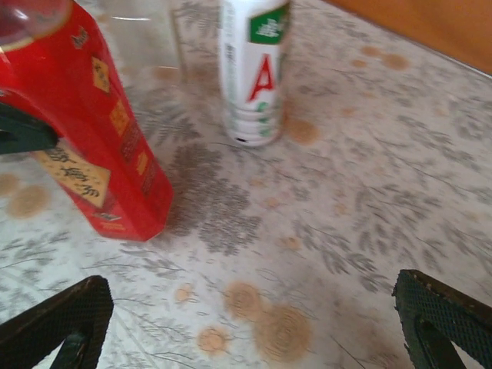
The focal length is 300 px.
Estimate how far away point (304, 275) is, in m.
0.262
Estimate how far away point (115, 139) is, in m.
0.169
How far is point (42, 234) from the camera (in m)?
0.283
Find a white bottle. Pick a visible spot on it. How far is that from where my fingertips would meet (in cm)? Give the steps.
Where the fingertips would meet: at (253, 287), depth ≈ 9.6 cm
White bottle: at (254, 38), depth ≈ 23.3 cm
Ahead = object depth - fingertip depth = 23.3 - 9.6 = 13.7 cm
Right of the fingertips ≈ 0.3 cm
Down from the fingertips ≈ -14.9 cm
Total distance = √(ahead² + right² + down²) = √(13.7² + 0.3² + (-14.9)²) = 20.2 cm
